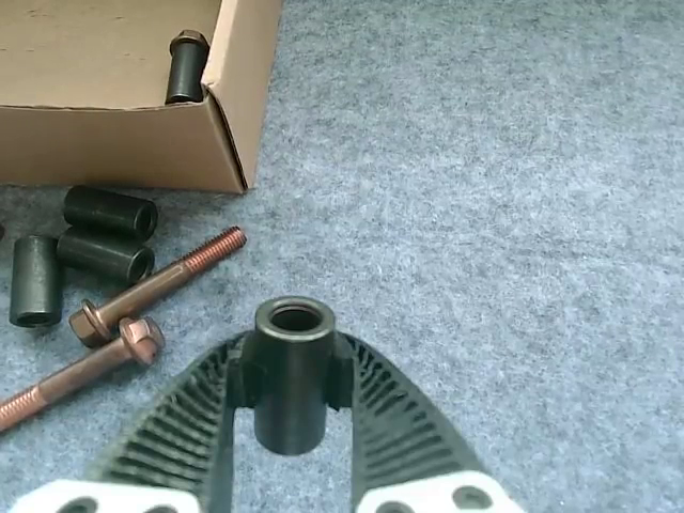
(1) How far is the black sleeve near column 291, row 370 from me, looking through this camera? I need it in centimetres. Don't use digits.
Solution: Eleven centimetres.
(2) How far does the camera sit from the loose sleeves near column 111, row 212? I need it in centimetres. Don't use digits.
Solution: Twenty centimetres.
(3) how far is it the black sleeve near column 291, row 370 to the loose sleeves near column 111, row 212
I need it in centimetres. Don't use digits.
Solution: Thirteen centimetres.
